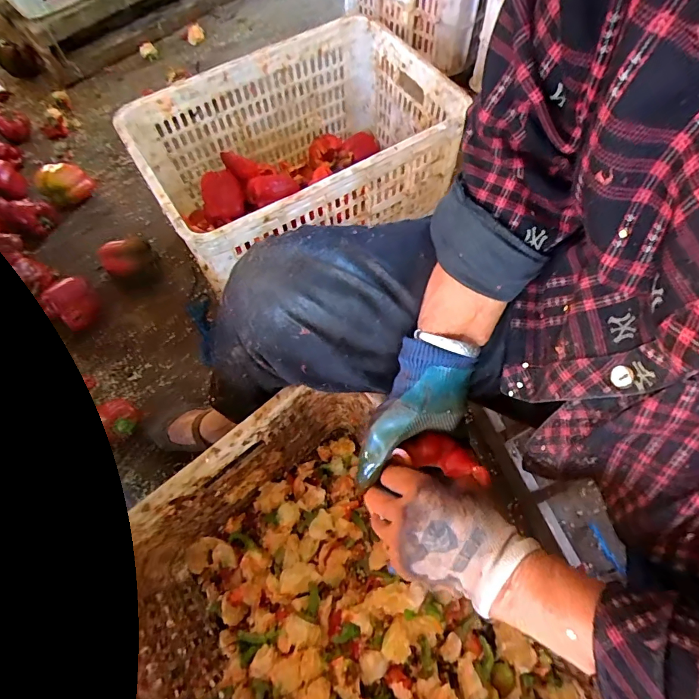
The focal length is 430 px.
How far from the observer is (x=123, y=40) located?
1174 millimetres

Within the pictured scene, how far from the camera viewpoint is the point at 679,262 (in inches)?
7.51

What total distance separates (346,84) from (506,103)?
77.6 centimetres

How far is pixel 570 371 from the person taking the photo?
30.8 centimetres

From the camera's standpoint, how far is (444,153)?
75.3 cm

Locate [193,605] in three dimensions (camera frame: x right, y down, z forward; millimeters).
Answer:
(-213, 350, 588)

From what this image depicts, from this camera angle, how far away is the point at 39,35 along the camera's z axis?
3.430 ft

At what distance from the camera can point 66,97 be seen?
1.09 metres

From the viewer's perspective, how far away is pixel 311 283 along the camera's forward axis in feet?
1.20

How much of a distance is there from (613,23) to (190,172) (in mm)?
841

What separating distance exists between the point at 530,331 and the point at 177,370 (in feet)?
2.15

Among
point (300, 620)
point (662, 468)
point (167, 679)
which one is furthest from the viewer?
point (300, 620)

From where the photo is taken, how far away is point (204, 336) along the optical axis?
82.9cm

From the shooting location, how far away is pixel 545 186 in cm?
31.0

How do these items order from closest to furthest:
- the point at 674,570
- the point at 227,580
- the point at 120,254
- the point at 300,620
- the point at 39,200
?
the point at 674,570 < the point at 300,620 < the point at 227,580 < the point at 120,254 < the point at 39,200

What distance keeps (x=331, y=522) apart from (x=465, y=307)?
1.374ft

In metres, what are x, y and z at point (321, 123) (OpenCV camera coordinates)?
(-0.064, -0.511, 0.971)

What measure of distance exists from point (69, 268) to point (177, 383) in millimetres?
394

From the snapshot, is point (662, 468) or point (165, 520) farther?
point (165, 520)

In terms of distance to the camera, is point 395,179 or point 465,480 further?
point 395,179

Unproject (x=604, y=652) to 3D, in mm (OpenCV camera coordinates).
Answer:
(157, 186, 264)

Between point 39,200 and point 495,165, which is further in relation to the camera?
point 39,200

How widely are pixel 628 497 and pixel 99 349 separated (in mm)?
877
